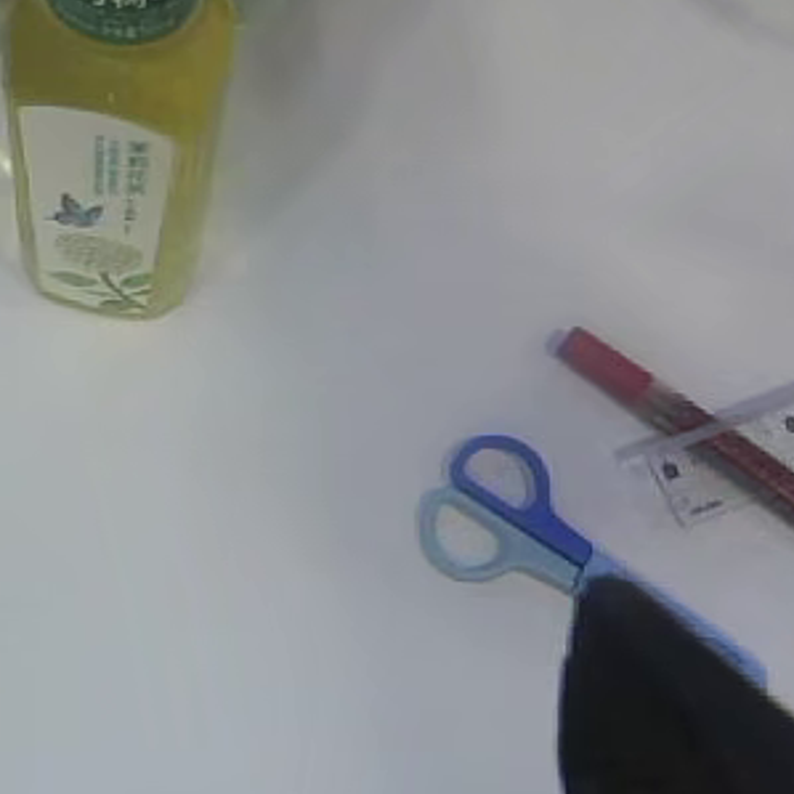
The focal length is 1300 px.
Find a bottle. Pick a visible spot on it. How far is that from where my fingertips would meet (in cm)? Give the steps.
Where the fingertips would meet: at (278, 667), depth ≈ 12.0 cm
Bottle: at (123, 25), depth ≈ 32.7 cm
Ahead = object depth − fingertip depth = 32.7 − 12.0 = 20.7 cm
Right of the fingertips ≈ -3.5 cm
Down from the fingertips ≈ -10.6 cm
Distance = √(ahead² + right² + down²) = √(20.7² + (-3.5)² + (-10.6)²) = 23.5 cm
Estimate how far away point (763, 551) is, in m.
0.45
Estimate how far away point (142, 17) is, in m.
0.33
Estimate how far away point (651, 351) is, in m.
0.48
